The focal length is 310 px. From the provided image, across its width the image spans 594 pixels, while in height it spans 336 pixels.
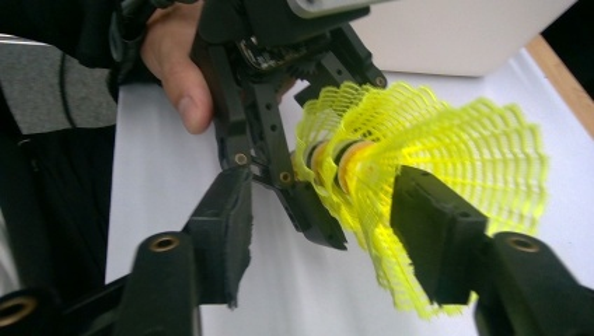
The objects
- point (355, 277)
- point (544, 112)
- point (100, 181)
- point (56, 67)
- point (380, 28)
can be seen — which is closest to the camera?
point (355, 277)

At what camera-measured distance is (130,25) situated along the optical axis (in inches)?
6.80

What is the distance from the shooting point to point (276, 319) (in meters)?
0.189

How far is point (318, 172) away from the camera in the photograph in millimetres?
147

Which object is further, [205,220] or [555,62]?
[555,62]

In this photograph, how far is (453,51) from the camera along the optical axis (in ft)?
0.991

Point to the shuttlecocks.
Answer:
(420, 147)

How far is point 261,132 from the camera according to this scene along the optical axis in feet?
0.461

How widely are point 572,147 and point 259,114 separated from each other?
0.384m

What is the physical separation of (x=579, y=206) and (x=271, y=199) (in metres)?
0.308

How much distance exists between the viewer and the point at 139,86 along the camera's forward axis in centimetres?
24.4

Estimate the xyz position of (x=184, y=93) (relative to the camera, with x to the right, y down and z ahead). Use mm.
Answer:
(-50, -33, 134)

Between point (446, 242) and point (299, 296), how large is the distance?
15.0cm

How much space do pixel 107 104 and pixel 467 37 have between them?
98.2 centimetres

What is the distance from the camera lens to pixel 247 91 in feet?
0.463

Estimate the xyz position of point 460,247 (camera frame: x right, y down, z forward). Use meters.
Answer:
(0.037, 0.018, 0.068)

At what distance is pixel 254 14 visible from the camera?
0.397 feet

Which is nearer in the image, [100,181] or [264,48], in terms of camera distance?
[264,48]
